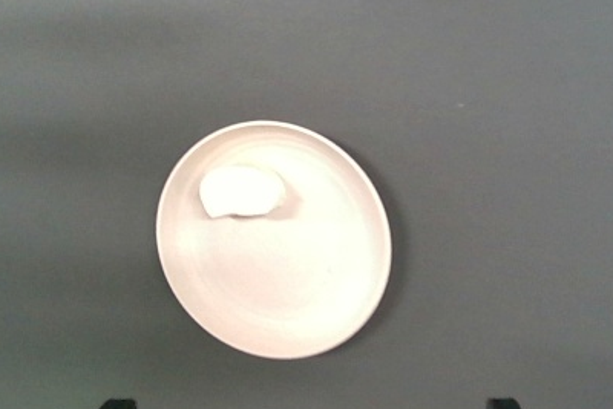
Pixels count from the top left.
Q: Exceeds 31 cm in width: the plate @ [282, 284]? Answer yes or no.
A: No
